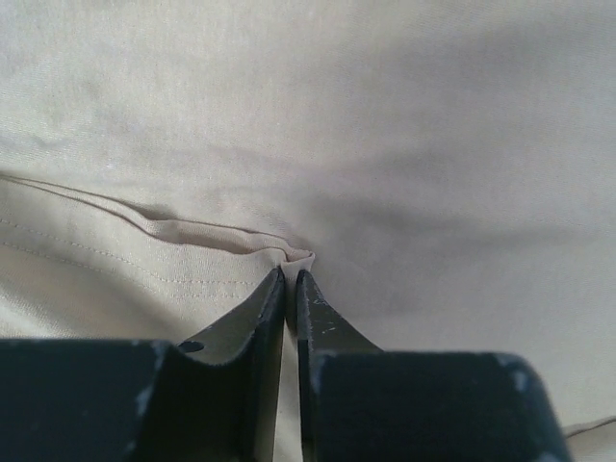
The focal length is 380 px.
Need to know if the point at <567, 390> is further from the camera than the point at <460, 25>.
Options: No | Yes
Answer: Yes
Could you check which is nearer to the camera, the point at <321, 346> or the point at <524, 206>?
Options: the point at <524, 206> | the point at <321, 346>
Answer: the point at <321, 346>
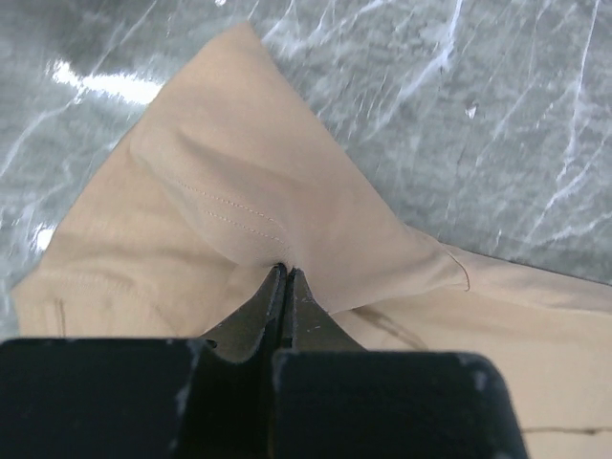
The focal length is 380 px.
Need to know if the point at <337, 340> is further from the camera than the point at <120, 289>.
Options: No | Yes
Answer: No
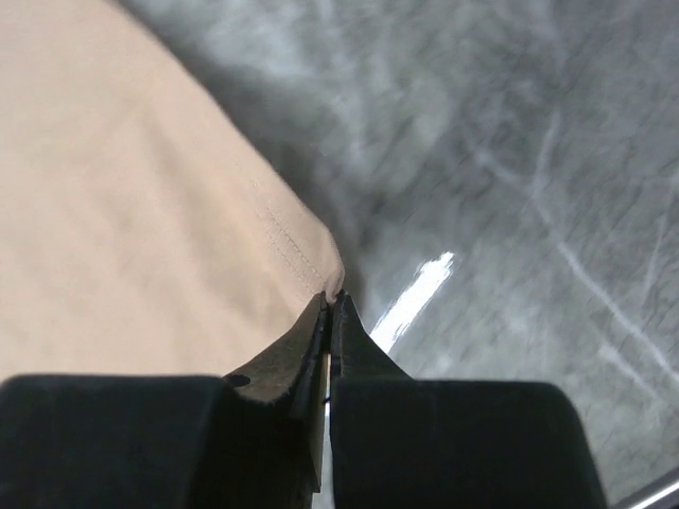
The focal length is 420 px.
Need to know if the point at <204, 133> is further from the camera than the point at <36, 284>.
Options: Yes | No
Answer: No
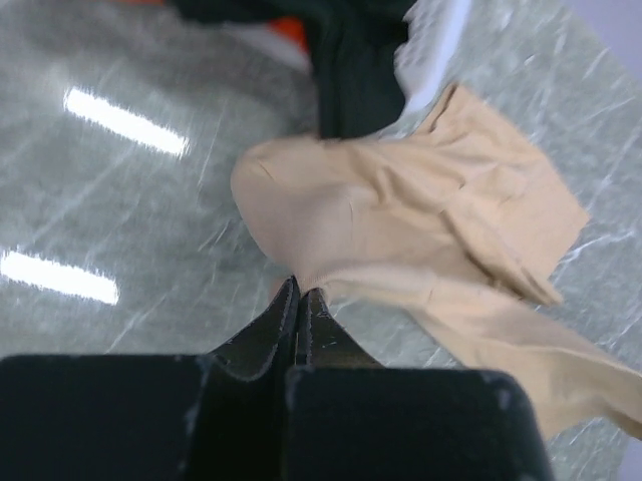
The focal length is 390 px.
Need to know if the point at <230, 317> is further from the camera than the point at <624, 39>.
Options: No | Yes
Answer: No
